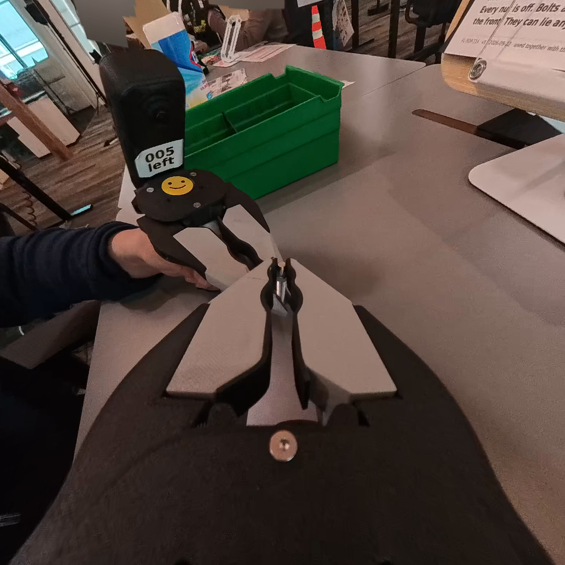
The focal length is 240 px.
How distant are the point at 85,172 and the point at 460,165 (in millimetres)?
4430

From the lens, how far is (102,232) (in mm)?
290

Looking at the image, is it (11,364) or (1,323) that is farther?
(1,323)

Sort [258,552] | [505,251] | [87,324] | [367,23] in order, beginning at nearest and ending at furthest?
[258,552]
[505,251]
[87,324]
[367,23]

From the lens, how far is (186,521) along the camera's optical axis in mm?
40

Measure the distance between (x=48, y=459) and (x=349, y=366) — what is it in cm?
37.5

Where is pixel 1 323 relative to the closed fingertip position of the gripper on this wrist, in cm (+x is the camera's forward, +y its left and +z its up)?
(17.6, 38.8, -7.1)

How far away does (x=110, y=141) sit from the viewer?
3.90 m

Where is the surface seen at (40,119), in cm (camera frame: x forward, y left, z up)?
(363.3, 371.4, 249.6)

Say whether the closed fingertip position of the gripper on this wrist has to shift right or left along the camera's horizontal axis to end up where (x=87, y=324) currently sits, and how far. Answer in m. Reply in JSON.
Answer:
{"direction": "left", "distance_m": 0.334}

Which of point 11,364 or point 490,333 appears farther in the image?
point 11,364

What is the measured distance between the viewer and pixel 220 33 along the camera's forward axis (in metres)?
1.53

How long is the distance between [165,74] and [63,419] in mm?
397

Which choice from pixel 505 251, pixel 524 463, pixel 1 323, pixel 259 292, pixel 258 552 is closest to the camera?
pixel 258 552

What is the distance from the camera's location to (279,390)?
0.665 feet

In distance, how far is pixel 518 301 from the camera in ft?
0.64

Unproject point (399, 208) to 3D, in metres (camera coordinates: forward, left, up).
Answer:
(0.291, -0.144, 0.091)

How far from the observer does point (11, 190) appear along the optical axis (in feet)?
11.93

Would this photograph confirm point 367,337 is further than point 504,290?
No

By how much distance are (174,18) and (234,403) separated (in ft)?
2.40

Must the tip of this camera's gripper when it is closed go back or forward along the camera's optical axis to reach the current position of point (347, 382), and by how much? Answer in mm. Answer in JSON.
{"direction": "back", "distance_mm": 86}

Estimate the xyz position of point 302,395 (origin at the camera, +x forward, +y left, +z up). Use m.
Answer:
(0.076, -0.007, -0.036)

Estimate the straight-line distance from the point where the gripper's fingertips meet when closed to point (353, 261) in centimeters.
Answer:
13.6

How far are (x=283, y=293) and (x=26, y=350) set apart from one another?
1.713 ft

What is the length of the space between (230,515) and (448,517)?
1.47 inches

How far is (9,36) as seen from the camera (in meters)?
4.04

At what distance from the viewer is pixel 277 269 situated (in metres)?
0.13
